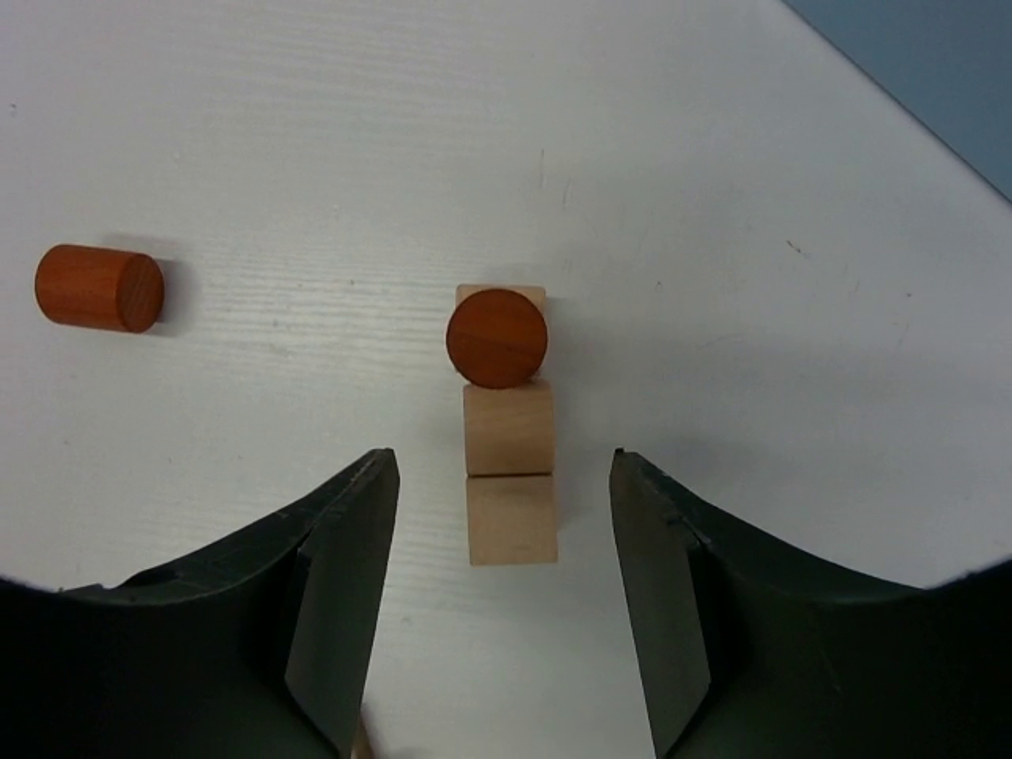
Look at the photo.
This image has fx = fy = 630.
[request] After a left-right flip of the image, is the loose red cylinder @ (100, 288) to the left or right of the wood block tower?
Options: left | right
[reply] right
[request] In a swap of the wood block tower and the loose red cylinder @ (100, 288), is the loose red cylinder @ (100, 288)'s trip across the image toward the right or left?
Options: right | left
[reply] right
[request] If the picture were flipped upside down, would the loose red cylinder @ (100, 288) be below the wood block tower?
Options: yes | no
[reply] yes
